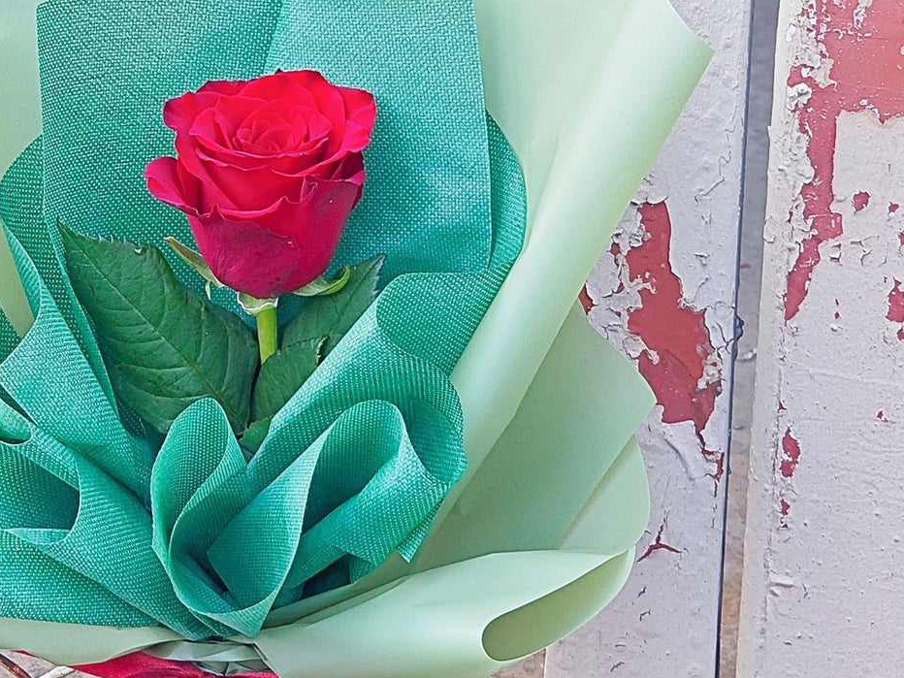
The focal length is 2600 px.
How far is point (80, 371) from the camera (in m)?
0.70
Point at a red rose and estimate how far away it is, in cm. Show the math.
Position in the image: (267, 174)
Edge pixels: (228, 285), (306, 70)
Span in pixels = sqrt((306 - 228)^2 + (285 - 70)^2) = 229 px
Physical span ≈ 6.0 cm
Distance = focal length * physical span / span in pixels = 2600 * 6.0 / 229 = 68.1 cm
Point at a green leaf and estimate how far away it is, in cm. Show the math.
Position in the image: (159, 333)
Edge pixels: (61, 227), (247, 421)
Span in pixels = sqrt((247 - 61)^2 + (421 - 227)^2) = 269 px
Physical span ≈ 7.5 cm
Distance = focal length * physical span / span in pixels = 2600 * 7.5 / 269 = 72.5 cm
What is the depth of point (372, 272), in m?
0.72
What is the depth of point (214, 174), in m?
0.68
